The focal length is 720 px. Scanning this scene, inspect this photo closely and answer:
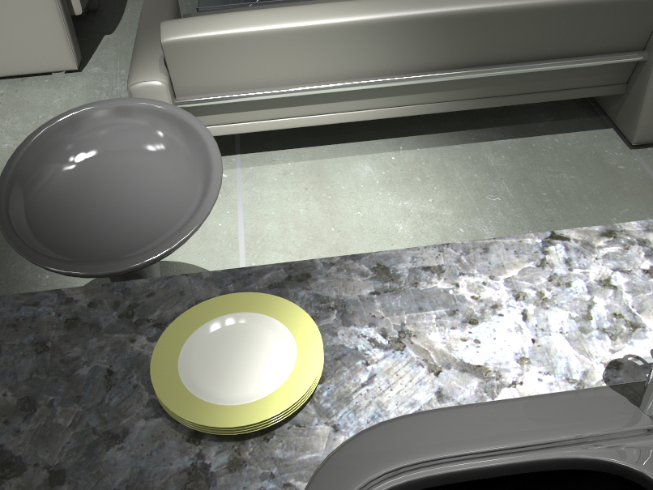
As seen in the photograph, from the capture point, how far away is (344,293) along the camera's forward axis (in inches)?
40.3

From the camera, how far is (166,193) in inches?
59.8

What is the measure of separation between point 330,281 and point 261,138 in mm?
2190

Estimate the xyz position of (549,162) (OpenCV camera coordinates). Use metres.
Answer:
(0.91, -0.34, 2.91)

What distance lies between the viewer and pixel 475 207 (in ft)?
8.90

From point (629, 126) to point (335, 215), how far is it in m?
1.28

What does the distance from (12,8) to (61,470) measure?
3.17 meters

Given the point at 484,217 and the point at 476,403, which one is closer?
the point at 476,403

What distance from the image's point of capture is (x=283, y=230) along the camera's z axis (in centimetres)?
267

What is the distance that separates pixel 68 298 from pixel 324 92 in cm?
176

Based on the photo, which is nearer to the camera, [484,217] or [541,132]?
[484,217]

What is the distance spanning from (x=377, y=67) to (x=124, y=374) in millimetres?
1935

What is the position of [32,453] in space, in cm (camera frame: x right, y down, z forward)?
(-34, 24, 85)

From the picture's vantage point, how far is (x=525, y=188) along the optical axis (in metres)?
2.79

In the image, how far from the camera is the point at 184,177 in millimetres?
1538

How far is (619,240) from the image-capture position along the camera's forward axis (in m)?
1.08

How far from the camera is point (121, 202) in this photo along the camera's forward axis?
150 cm

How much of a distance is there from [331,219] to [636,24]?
133 cm

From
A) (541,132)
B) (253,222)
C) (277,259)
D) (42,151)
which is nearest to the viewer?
(42,151)

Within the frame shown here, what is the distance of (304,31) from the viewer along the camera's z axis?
2.43m

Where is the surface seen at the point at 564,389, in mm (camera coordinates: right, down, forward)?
(290, 176, 881)

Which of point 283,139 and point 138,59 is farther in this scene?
point 283,139

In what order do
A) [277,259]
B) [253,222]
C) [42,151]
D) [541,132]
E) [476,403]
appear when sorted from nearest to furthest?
[476,403] → [42,151] → [277,259] → [253,222] → [541,132]
